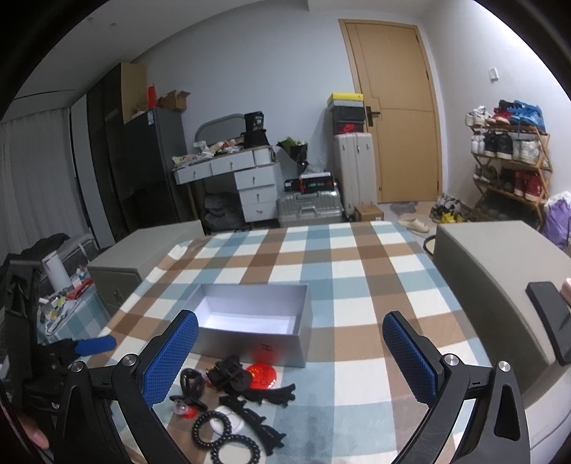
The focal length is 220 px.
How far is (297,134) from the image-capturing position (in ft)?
6.400

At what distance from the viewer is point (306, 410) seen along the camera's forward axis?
0.191 metres

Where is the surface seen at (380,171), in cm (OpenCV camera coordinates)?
(91.3, -78.8, 202.8)

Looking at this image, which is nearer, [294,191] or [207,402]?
[207,402]

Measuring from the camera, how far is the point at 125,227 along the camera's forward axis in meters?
2.157

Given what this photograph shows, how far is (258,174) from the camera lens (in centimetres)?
173.1

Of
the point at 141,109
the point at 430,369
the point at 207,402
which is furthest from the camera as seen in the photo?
the point at 141,109

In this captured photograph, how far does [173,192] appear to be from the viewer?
1.854 meters

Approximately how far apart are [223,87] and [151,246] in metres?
2.028

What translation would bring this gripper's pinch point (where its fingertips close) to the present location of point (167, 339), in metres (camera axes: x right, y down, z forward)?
(-0.054, 0.002, -0.052)

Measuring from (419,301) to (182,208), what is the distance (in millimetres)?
2187

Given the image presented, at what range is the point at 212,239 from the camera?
2.292ft

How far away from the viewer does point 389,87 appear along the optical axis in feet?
5.247

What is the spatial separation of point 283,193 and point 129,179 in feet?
5.833

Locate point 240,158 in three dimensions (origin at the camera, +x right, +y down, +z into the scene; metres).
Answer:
(-0.417, -0.735, 1.662)

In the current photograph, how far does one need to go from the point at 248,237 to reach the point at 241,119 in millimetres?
1762

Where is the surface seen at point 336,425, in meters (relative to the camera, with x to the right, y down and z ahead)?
(0.046, 0.181, 0.168)

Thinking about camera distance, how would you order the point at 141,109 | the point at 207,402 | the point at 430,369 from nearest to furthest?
the point at 430,369, the point at 207,402, the point at 141,109

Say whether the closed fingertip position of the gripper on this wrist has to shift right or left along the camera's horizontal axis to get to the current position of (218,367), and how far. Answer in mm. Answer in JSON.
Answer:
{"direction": "left", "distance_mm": 87}

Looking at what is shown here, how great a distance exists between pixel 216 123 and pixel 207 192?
762 mm

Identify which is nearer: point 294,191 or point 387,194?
point 294,191

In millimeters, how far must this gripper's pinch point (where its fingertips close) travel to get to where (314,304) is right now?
235

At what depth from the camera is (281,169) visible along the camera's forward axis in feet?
6.809

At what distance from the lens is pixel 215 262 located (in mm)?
550

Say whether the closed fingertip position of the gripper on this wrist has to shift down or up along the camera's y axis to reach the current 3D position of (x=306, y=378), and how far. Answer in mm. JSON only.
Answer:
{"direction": "down", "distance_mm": 119}

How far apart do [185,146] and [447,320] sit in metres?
2.604
